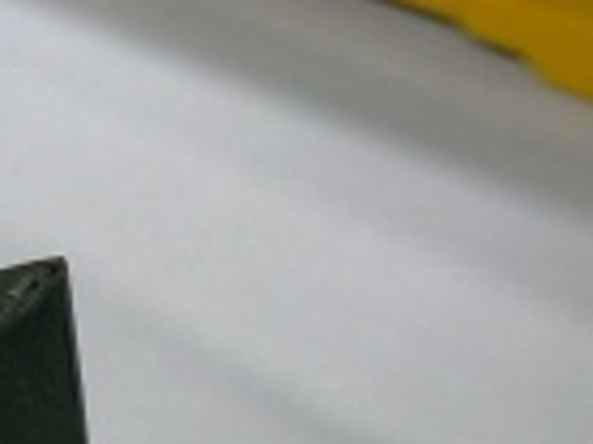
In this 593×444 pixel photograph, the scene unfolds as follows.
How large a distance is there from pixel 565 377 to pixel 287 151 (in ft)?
0.323

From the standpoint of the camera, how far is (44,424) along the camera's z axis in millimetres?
89

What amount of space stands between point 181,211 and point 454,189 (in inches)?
2.72

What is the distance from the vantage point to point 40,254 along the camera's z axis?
234 millimetres

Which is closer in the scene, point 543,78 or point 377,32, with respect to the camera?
point 543,78

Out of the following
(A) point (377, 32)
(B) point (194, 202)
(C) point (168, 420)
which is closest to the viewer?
(C) point (168, 420)

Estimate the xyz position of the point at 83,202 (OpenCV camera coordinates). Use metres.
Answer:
(-0.053, -0.005, 0.245)

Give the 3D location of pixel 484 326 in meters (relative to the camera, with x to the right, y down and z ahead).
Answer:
(0.042, 0.023, 0.202)

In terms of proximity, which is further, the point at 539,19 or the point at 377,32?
the point at 377,32

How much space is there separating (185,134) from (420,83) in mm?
68

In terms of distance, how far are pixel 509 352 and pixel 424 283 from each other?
0.088 ft

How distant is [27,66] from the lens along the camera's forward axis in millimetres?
292

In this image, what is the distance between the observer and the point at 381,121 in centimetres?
25.5

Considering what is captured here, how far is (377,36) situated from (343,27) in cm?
1.2

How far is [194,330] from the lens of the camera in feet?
0.694

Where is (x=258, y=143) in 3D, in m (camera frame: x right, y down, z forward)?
(-0.010, -0.021, 0.255)

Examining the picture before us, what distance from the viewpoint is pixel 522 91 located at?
10.12 inches

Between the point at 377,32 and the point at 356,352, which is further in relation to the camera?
the point at 377,32

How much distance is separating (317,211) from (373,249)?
20 millimetres

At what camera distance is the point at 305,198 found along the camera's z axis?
0.237 metres

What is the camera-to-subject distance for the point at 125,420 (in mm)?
197

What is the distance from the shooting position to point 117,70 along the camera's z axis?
0.934ft

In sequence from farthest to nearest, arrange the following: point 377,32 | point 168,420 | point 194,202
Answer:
point 377,32 → point 194,202 → point 168,420
